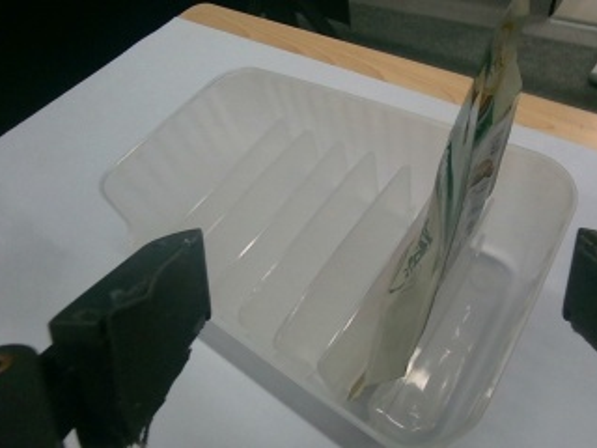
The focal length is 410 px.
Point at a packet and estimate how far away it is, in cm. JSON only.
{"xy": [364, 359], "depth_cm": 19.5}
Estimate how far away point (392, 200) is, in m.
0.24
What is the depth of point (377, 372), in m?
0.18
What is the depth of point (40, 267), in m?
0.32
